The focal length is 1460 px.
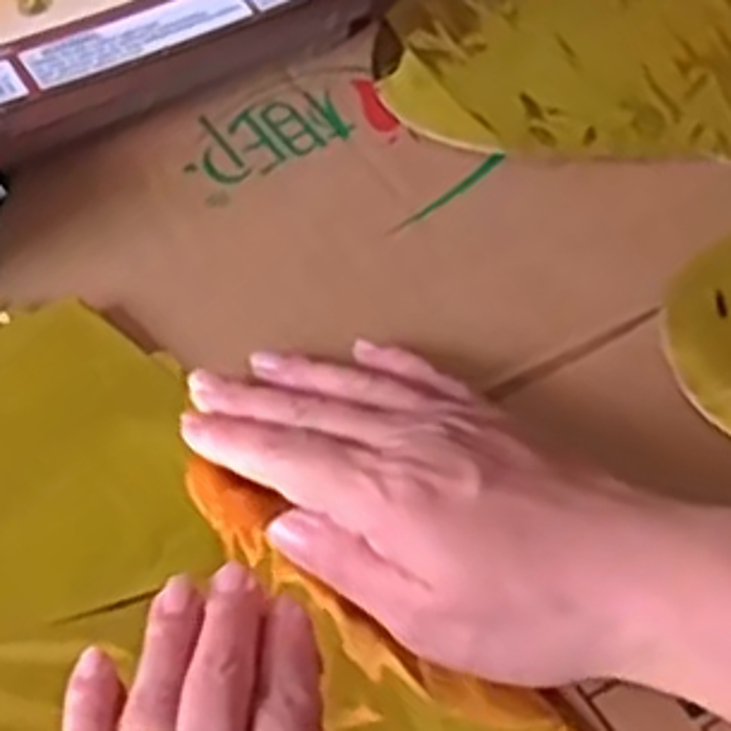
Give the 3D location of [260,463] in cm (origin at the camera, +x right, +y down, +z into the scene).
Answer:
(-3.2, 2.9, 43.7)

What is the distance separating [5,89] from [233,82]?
3.89 inches

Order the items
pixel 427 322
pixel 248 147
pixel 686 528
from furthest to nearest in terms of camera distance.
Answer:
pixel 248 147
pixel 427 322
pixel 686 528

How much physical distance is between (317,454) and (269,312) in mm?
105

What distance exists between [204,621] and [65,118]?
22.7 cm

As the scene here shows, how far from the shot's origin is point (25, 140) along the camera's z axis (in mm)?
544

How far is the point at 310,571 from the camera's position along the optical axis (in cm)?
44.1

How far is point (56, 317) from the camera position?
1.641 feet

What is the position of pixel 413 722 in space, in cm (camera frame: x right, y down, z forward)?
(1.3, 10.2, 42.2)

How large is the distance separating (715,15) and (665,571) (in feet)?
1.001

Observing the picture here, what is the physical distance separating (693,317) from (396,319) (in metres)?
0.101

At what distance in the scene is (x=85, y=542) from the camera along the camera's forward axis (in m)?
0.457

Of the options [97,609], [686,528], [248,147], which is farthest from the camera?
[248,147]

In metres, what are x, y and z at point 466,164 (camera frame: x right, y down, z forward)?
(0.038, -0.077, 0.565)

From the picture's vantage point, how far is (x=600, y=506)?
15.91 inches

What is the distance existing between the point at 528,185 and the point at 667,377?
97 mm

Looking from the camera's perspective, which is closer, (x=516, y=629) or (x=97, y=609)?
(x=516, y=629)

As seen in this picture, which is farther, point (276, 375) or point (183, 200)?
point (183, 200)

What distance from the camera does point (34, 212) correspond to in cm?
54.4

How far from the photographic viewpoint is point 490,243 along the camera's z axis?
21.27 inches

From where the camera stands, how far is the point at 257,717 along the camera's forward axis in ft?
1.277

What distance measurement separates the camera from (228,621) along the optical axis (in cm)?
41.5

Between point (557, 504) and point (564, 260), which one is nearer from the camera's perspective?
point (557, 504)
